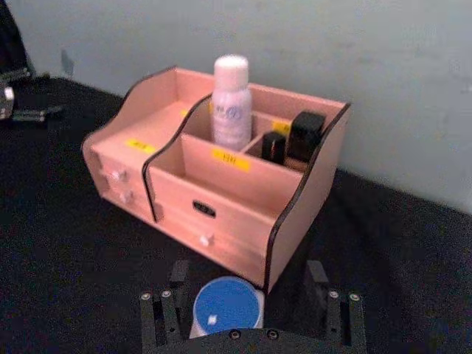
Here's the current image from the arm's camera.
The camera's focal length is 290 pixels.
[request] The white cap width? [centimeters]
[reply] 3.4
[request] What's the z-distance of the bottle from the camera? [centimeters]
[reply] 30.3
